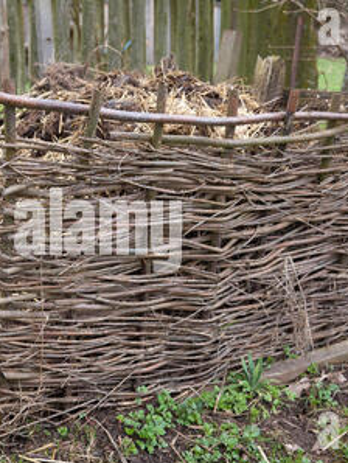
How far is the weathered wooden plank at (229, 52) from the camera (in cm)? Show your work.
Edges: (233, 29), (224, 81)
Real size ≈ 36.5 cm
Size in pixels = √((233 − 224)² + (81 − 29)²) = 53 px
Focal length ≈ 710 px
Depth = focal length × real size / size in pixels = 710 × 36.5 / 53 = 489.0 cm
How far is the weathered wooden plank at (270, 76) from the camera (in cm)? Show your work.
Edges: (271, 55), (266, 102)
Real size ≈ 27.9 cm
Size in pixels = √((271 − 266)² + (102 − 55)²) = 47 px
Depth = focal length × real size / size in pixels = 710 × 27.9 / 47 = 421.5 cm
